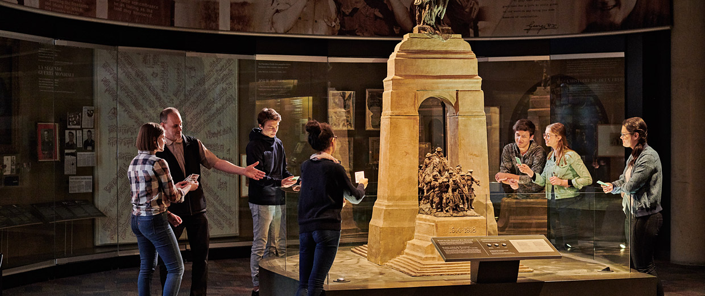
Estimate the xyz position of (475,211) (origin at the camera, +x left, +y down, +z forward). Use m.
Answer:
(-1.18, 0.61, 6.34)

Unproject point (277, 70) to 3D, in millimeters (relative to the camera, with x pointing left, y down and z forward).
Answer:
(1146, -1189, 10148)

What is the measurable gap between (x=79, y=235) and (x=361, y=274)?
4620 millimetres

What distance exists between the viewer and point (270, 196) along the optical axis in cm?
658

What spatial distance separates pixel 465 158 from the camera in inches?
274

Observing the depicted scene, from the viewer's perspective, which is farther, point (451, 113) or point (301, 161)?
point (301, 161)

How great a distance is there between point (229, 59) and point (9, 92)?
3239 mm

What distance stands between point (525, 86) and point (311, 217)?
6.23m

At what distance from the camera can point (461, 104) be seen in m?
6.92

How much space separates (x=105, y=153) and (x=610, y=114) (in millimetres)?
7366

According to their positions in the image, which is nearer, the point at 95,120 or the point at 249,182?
the point at 249,182

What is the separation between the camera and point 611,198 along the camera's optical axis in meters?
6.01

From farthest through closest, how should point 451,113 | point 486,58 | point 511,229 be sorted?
point 486,58, point 451,113, point 511,229

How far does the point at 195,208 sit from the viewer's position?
19.4ft

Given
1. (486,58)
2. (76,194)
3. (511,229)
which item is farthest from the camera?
(486,58)

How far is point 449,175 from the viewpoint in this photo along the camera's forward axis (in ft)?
20.9

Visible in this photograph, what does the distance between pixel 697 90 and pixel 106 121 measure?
817cm

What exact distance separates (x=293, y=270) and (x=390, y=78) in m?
2.28

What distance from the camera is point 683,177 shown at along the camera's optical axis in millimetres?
9375

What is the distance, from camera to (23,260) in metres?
7.93

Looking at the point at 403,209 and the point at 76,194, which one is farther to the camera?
the point at 76,194

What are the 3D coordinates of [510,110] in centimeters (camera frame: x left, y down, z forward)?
(-246, -58, 1034)

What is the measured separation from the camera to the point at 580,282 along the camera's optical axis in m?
5.81
